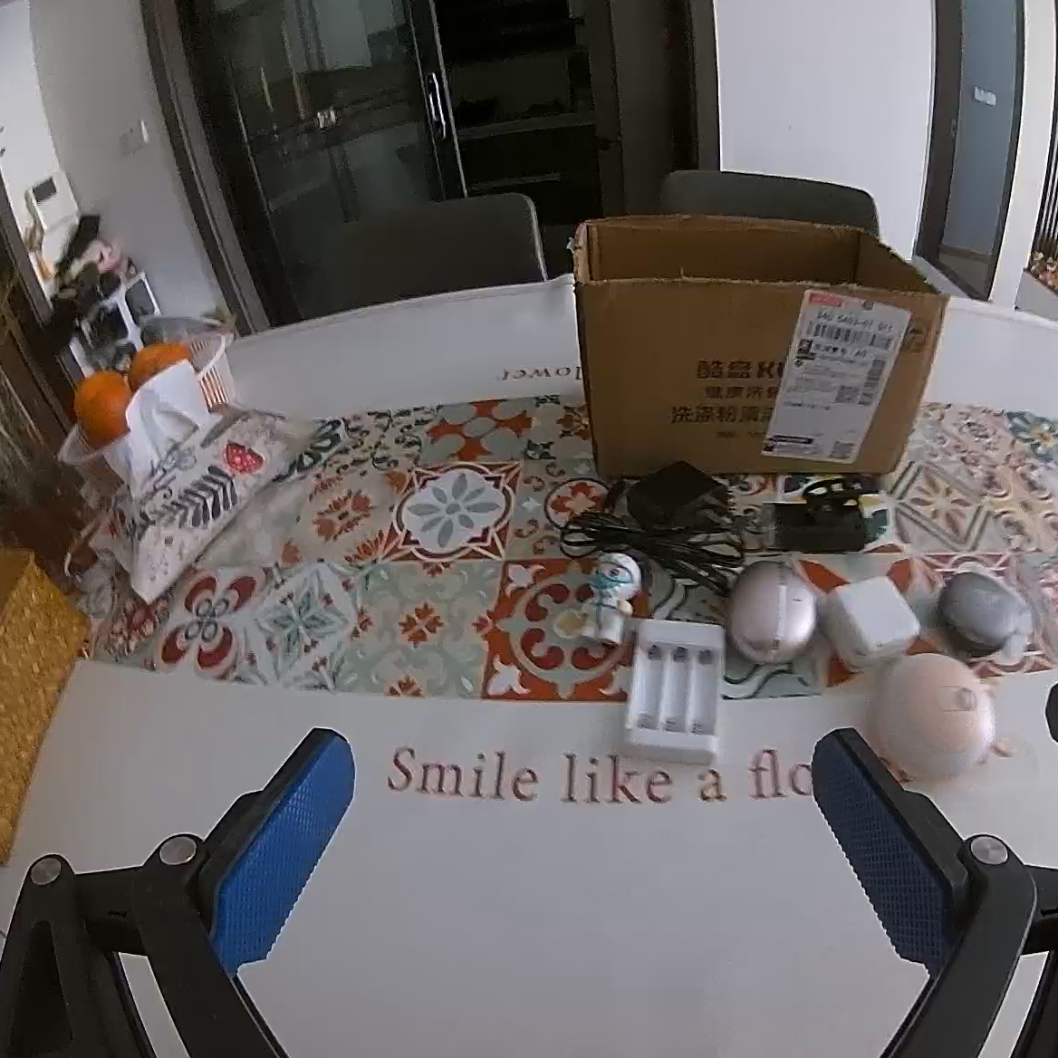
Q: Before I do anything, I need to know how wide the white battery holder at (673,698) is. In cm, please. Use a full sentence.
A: The white battery holder at (673,698) has a width of 4.8 cm.
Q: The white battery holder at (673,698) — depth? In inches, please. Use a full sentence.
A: The distance from the camera to the white battery holder at (673,698) is 11.2 in.
